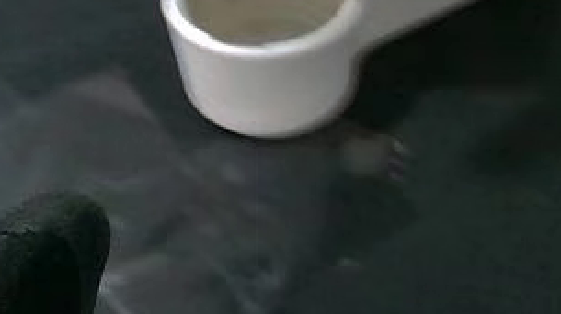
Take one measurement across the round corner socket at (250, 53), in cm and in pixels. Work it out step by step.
Actual span ≈ 4.9 cm
Endpoints: (178, 62), (357, 40)
Apparent span = √((357 - 178)² + (62 - 40)²) = 180 px
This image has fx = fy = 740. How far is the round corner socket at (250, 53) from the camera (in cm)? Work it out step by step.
Depth = focal length · actual span / apparent span = 740 · 4.9 / 180 = 20.1 cm
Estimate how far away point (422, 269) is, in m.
0.181
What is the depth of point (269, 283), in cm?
18.0
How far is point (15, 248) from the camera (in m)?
0.077
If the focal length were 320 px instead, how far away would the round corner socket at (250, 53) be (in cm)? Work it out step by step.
Depth = focal length · actual span / apparent span = 320 · 4.9 / 180 = 8.7 cm
